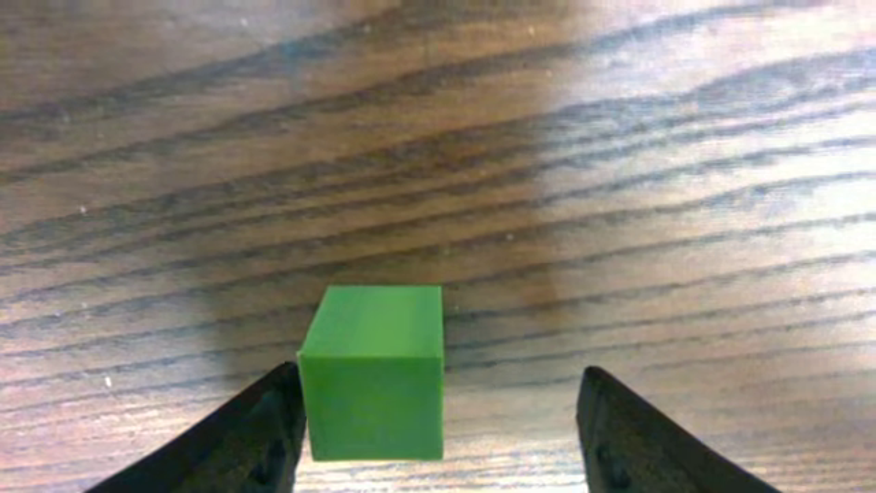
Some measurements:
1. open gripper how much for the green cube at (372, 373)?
2.5 cm
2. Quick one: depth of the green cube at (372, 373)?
7.8 cm
